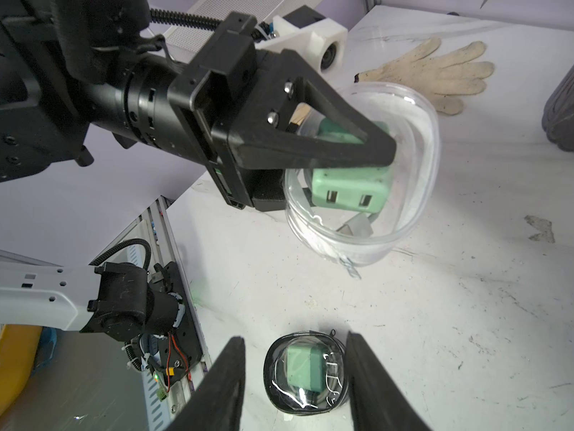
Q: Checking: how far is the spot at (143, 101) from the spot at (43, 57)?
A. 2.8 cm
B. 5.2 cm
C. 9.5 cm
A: B.
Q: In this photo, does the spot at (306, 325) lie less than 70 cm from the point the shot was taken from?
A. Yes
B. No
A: A.
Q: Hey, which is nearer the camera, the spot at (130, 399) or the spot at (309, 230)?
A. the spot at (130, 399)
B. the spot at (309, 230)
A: B.
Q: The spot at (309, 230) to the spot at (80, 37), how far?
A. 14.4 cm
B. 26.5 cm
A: A.
